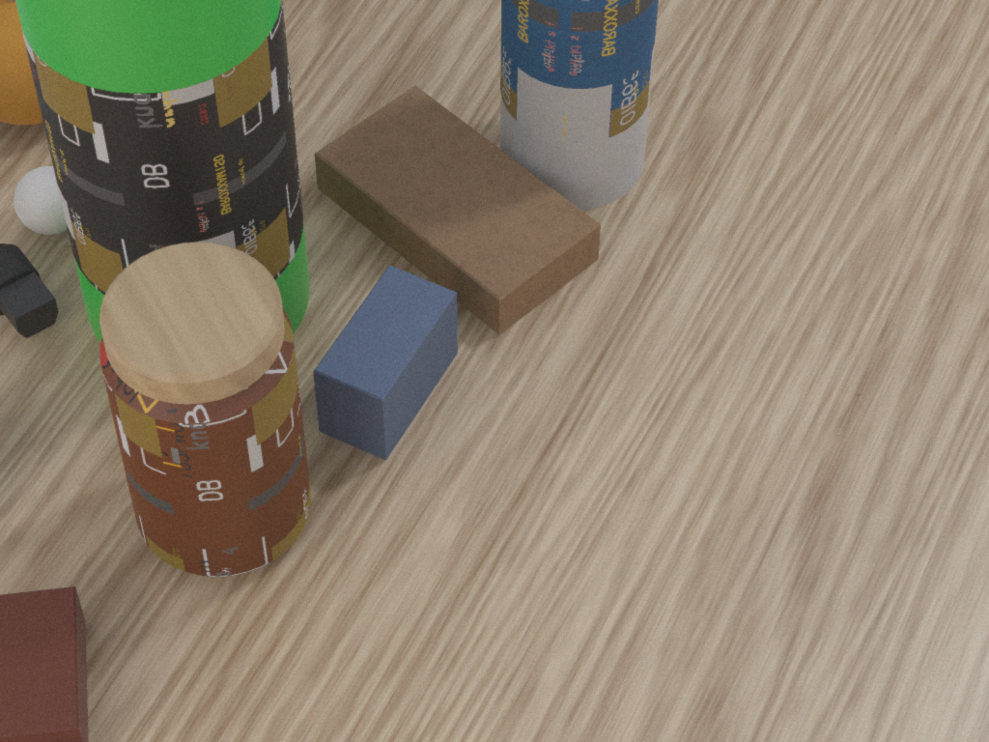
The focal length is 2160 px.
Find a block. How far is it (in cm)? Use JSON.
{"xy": [386, 362], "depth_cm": 78.3}
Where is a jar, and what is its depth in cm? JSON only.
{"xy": [207, 407], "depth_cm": 69.2}
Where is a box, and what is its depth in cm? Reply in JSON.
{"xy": [458, 208], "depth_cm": 85.1}
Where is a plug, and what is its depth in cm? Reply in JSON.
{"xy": [24, 294], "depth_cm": 83.0}
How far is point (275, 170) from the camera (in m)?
0.766
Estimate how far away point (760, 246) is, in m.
0.869
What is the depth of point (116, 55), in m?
0.690
